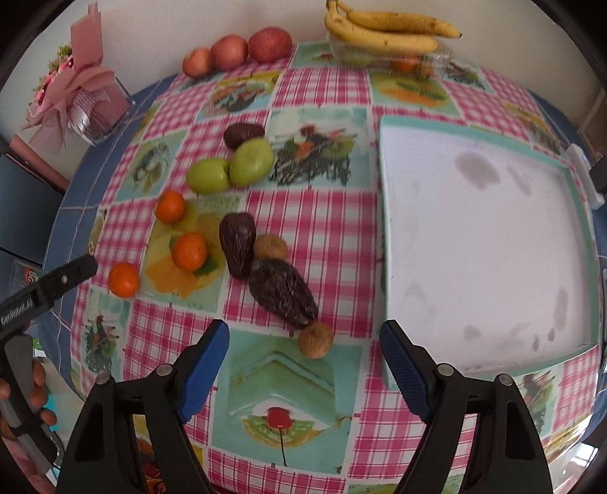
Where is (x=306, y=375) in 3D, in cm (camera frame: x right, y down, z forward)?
(0.3, 8.8, 16.6)

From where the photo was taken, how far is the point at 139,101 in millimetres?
375

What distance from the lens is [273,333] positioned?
18.0 cm

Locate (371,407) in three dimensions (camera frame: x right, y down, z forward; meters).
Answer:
(0.054, 0.113, 0.149)

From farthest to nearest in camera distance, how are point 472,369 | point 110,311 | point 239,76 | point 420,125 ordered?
1. point 239,76
2. point 110,311
3. point 420,125
4. point 472,369

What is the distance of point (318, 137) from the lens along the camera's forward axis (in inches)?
8.89

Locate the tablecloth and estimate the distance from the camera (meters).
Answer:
(303,212), 0.204 meters

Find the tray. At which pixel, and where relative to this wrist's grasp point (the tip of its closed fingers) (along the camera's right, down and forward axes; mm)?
(480, 247), offset (159, -49, 35)

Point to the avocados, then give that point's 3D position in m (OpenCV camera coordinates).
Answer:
(282, 292), at (-0.013, 0.022, 0.158)

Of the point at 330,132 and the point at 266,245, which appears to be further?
the point at 330,132

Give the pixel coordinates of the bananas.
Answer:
[383, 37]

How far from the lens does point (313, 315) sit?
16.4 cm

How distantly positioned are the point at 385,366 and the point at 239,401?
121 mm

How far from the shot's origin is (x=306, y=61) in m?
0.286

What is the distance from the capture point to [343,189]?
203 millimetres

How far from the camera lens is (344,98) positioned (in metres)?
0.232

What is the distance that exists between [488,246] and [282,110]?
0.271m

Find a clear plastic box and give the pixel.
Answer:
[436, 57]

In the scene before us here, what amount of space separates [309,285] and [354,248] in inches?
1.90

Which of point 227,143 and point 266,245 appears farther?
point 227,143

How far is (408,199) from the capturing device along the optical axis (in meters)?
0.188

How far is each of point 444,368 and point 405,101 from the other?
29.1cm
